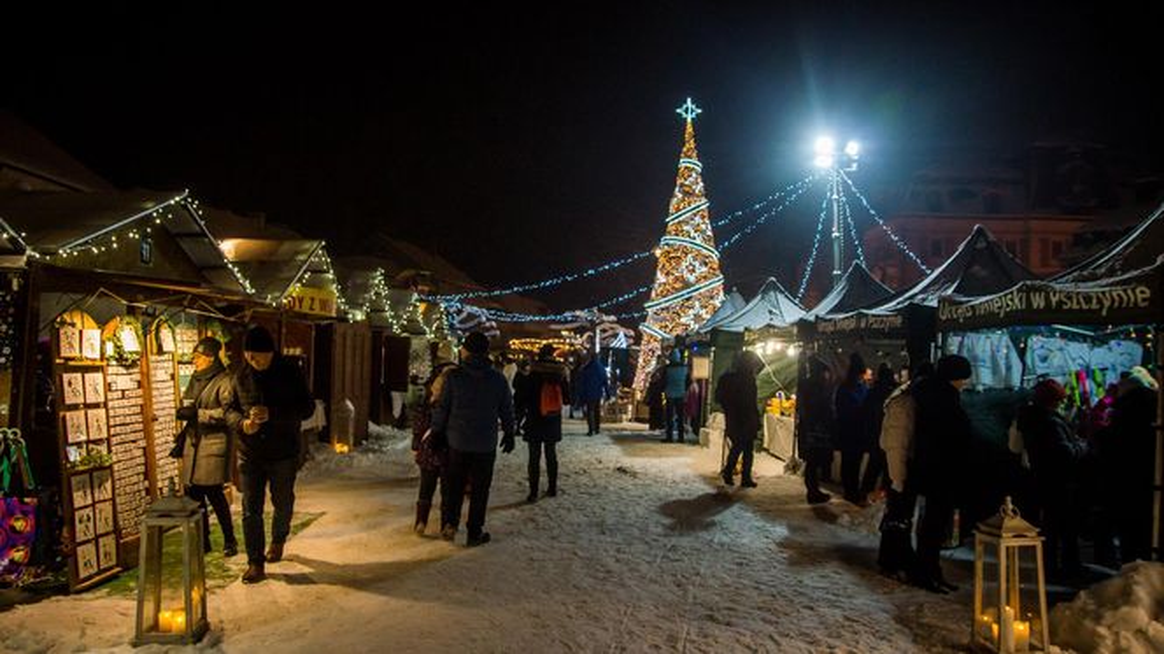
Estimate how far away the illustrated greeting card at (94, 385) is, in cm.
634.2
